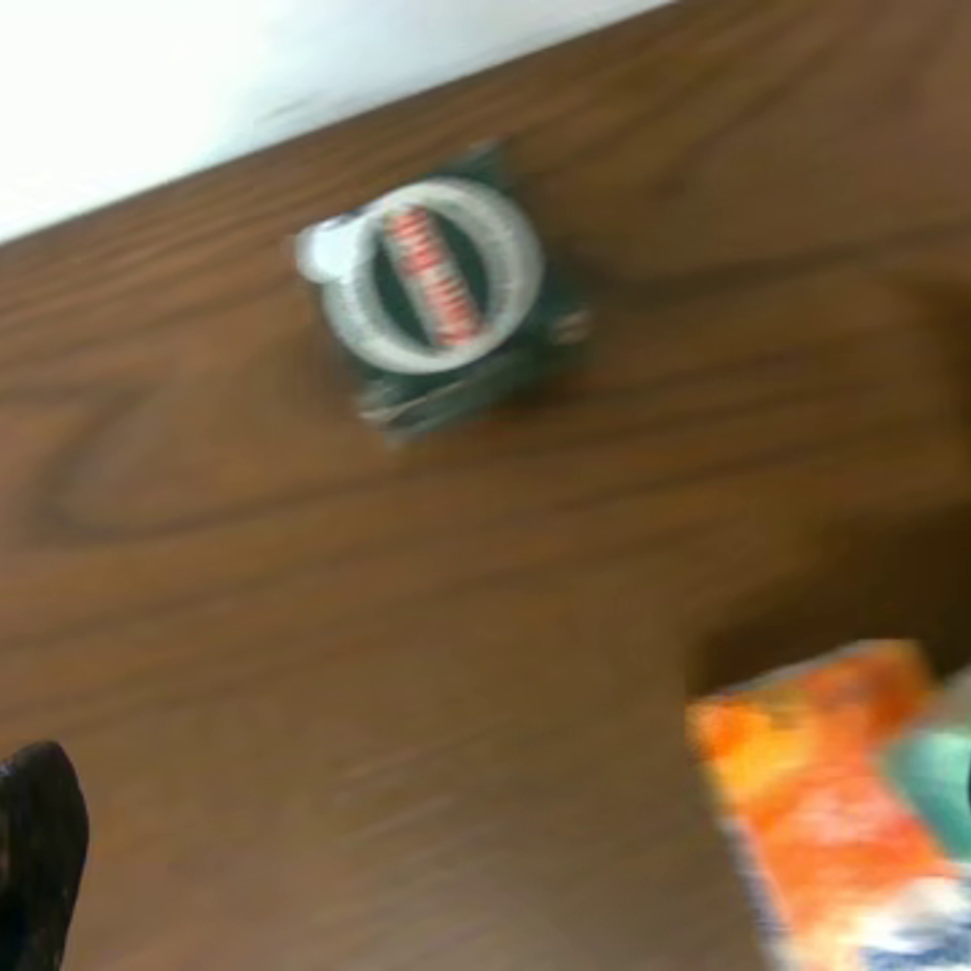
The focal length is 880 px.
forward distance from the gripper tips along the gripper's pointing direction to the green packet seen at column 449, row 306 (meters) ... 0.164
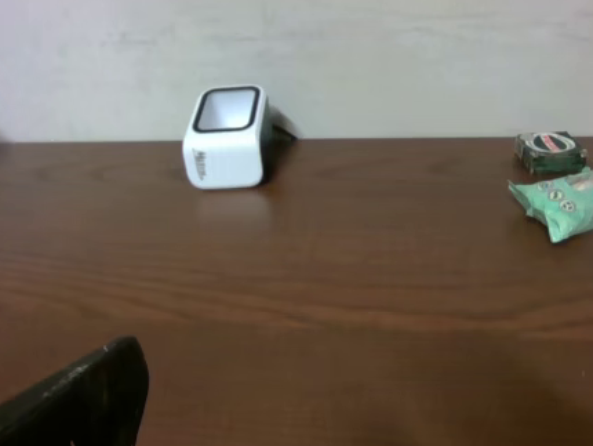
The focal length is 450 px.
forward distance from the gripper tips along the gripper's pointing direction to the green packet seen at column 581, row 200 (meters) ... 0.291
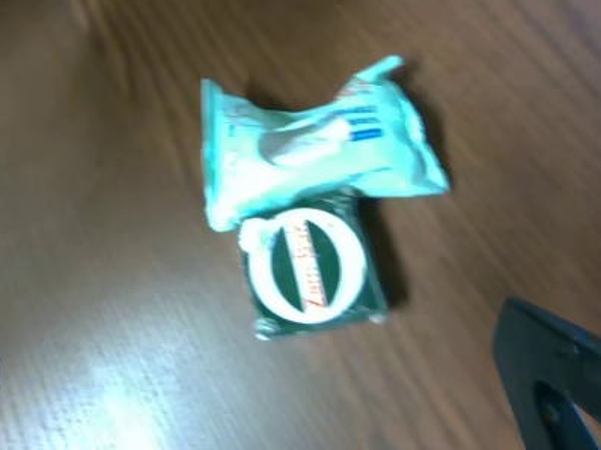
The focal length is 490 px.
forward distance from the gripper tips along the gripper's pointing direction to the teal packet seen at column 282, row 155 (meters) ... 0.155
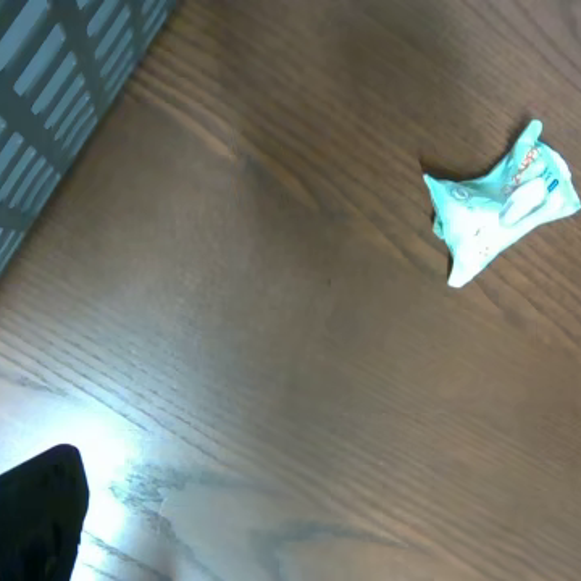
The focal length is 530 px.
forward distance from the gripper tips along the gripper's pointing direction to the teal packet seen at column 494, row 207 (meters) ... 0.280
